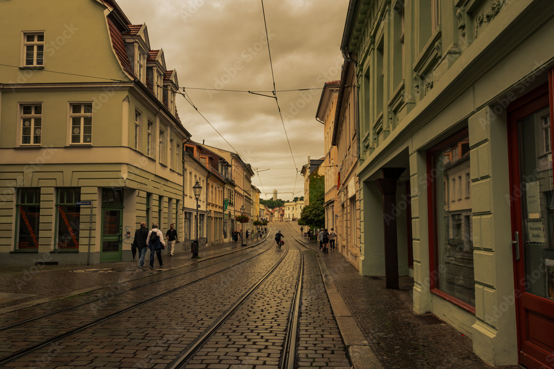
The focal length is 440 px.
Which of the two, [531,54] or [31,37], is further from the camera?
[31,37]

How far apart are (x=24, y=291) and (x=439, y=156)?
9430 millimetres

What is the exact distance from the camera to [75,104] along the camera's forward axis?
19.4 metres

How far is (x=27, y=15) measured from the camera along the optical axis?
62.9 ft

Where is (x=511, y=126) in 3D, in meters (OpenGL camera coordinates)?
(2.50, 0.62, -4.72)

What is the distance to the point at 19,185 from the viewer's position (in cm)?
1893

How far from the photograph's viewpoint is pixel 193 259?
21.3m

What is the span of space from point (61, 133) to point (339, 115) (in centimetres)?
1370

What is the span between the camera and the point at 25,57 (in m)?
19.3

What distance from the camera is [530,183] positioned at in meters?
4.36

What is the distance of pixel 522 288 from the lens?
4472 mm

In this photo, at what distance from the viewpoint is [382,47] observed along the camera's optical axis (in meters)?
11.9

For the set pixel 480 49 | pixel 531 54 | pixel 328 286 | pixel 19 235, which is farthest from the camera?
pixel 19 235

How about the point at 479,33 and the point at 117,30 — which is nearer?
the point at 479,33

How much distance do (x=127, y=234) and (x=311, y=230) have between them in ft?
137

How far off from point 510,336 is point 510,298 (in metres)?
0.38

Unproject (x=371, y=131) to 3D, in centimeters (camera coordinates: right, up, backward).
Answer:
(278, 155, -1300)

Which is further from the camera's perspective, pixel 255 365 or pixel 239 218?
pixel 239 218

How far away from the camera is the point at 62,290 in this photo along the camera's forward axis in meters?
10.5

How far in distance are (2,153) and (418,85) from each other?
718 inches

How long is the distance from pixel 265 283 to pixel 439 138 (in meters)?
6.96

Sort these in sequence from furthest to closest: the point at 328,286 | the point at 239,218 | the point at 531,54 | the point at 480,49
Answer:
the point at 239,218
the point at 328,286
the point at 480,49
the point at 531,54

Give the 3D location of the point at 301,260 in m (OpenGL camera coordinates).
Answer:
(1.21, -3.71, -21.47)
